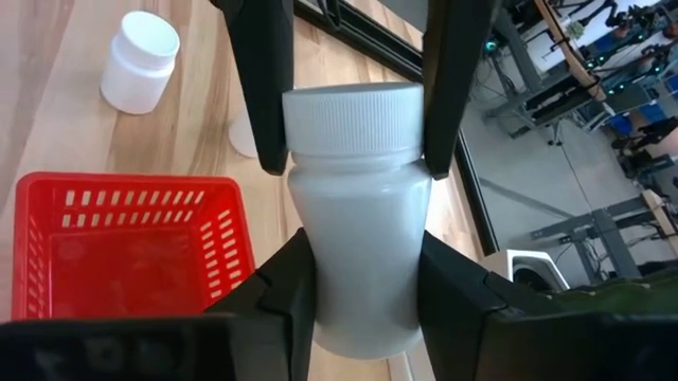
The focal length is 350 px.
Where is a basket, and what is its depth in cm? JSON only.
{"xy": [132, 248], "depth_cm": 22.8}
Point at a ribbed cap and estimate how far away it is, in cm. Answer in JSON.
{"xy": [361, 118], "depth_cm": 7.0}
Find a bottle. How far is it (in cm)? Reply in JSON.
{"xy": [358, 181], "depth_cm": 7.4}
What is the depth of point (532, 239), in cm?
279.0
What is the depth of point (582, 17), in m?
3.04
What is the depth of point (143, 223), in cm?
23.3
